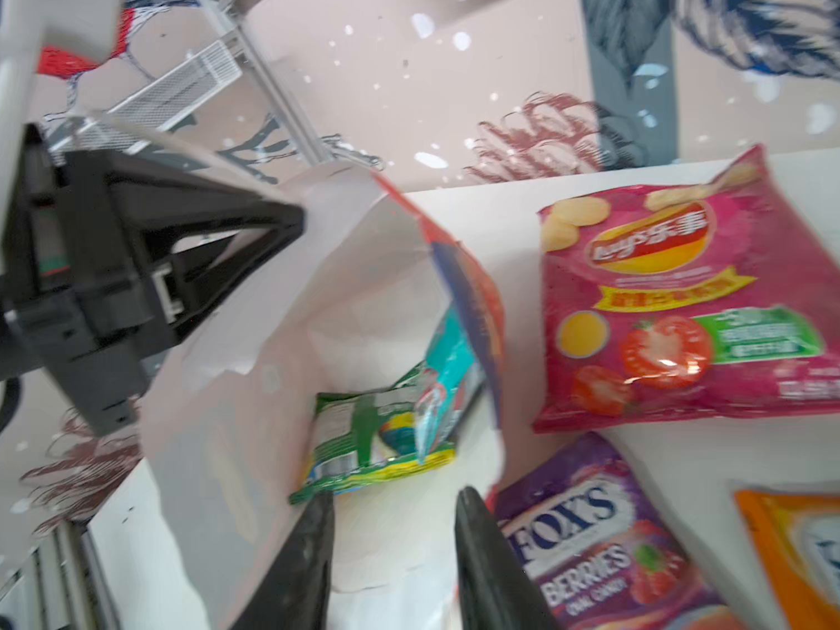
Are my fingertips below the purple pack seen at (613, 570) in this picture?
No.

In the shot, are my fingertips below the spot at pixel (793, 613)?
No.

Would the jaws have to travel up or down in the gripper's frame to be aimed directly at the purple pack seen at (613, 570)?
It's down.

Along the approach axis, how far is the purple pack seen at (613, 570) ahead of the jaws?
Approximately 6.4 cm.

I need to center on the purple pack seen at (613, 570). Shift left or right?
Should be right.

